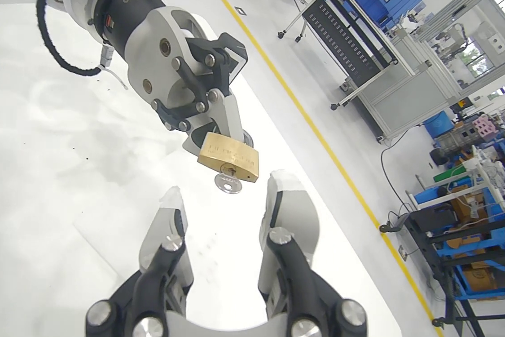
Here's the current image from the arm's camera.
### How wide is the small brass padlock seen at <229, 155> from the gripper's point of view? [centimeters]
~2.8 cm

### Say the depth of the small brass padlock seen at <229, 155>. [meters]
~0.157 m

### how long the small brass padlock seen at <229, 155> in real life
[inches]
~1.8 in

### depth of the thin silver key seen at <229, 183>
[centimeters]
~16.9 cm

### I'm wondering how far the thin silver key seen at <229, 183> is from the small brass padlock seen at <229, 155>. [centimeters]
~2.3 cm

